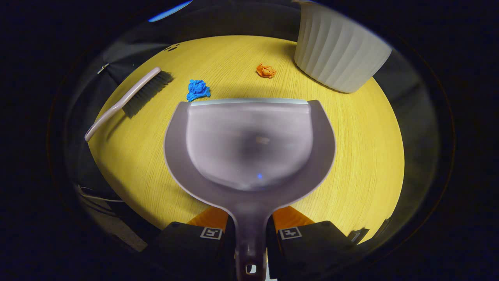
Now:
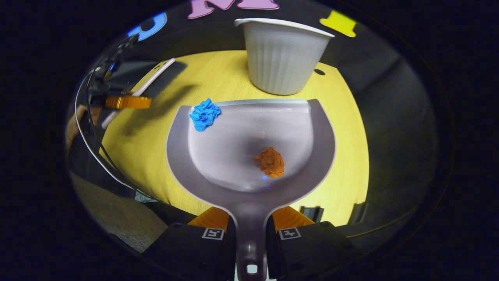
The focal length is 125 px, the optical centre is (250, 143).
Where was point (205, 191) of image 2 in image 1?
moved
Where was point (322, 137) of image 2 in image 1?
moved
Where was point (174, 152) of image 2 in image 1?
moved
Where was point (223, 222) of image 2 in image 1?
on the gripper
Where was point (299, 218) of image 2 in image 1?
on the gripper
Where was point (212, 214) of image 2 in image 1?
on the gripper
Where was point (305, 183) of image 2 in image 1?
on the gripper
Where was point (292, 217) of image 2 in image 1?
on the gripper
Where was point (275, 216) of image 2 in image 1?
on the gripper
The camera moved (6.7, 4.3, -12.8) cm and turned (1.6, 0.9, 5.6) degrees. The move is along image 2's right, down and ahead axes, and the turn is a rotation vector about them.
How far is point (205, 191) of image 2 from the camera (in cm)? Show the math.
In image 1: it moved, so can't triangulate
Estimated depth ≈ 12.2 cm
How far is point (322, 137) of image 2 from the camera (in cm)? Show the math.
In image 1: it moved, so can't triangulate
Estimated depth ≈ 13.7 cm
